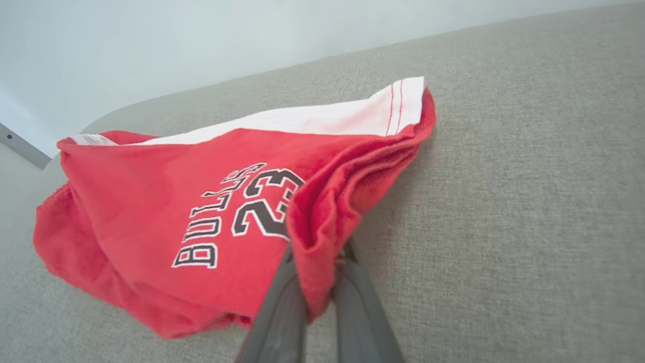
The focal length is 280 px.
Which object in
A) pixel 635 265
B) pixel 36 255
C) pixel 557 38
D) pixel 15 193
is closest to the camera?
pixel 635 265

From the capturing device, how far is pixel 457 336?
0.339 ft

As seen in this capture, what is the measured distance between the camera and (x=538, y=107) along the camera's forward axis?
6.34 inches

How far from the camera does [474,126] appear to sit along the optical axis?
169mm

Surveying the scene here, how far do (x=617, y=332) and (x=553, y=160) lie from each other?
81 mm

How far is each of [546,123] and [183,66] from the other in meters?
0.610

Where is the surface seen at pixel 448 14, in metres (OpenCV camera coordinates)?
(0.173, -0.228, 0.402)

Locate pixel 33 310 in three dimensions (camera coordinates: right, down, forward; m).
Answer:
(-0.258, 0.113, 0.235)

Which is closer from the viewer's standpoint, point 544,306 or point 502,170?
point 544,306

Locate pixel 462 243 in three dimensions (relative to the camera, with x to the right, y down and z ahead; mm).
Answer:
(65, 28, 126)

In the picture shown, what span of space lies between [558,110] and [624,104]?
0.098 ft

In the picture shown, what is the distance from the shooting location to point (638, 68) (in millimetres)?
152

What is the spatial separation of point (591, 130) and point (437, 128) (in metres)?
0.077

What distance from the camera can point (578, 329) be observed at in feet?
0.295

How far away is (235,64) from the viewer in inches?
21.51

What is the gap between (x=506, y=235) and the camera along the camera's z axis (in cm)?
12.0

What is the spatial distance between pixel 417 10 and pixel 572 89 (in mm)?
309

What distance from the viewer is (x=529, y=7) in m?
0.368

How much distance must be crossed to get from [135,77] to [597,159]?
0.754 m

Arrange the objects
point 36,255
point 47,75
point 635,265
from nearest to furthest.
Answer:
1. point 635,265
2. point 36,255
3. point 47,75

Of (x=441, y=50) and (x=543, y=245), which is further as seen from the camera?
(x=441, y=50)

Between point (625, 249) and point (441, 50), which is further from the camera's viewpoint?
point (441, 50)

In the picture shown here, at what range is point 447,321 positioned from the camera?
0.108 metres
